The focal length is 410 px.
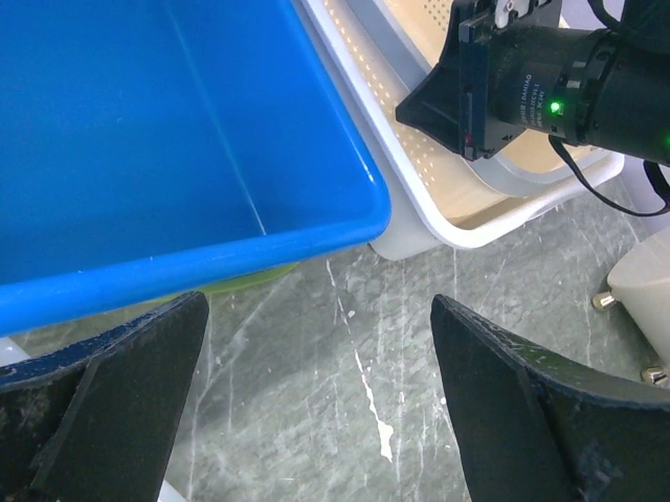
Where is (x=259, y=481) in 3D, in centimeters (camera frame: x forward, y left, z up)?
(35.8, 6.6, -20.1)

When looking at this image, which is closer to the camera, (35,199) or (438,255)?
(35,199)

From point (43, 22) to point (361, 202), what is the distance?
0.311m

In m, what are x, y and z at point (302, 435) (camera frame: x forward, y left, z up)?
(0.383, 0.030, -0.171)

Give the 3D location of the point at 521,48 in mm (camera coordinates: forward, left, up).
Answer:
(231, -107, 117)

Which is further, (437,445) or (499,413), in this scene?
(437,445)

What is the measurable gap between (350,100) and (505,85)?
153 millimetres

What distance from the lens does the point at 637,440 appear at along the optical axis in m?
0.057

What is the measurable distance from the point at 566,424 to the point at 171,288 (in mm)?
171

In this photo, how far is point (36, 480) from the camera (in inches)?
2.47

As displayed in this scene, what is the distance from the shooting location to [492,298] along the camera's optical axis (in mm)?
523

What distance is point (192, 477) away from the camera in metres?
0.340

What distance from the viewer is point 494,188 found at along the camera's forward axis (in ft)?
1.120

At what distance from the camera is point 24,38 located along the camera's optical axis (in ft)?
1.085

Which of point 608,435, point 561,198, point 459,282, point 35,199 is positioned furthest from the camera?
point 459,282

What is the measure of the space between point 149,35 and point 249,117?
0.137 meters

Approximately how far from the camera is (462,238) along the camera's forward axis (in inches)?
13.28

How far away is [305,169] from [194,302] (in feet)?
0.742

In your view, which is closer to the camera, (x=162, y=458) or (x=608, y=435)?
(x=608, y=435)

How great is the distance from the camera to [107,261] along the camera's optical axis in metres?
0.308

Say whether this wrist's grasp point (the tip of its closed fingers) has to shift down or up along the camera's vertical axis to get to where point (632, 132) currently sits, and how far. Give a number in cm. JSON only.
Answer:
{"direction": "up", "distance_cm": 7.9}

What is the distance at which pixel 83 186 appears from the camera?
0.318 meters

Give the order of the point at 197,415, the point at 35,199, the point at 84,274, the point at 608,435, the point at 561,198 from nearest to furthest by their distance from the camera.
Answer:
the point at 608,435
the point at 84,274
the point at 35,199
the point at 197,415
the point at 561,198

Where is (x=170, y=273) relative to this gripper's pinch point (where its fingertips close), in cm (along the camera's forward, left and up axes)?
(4.1, 7.8, 1.0)

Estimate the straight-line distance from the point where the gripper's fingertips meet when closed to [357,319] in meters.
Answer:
0.298

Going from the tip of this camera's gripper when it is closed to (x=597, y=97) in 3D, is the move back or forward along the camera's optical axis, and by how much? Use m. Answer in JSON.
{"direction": "forward", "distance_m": 0.057}

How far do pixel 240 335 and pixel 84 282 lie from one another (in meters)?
0.232
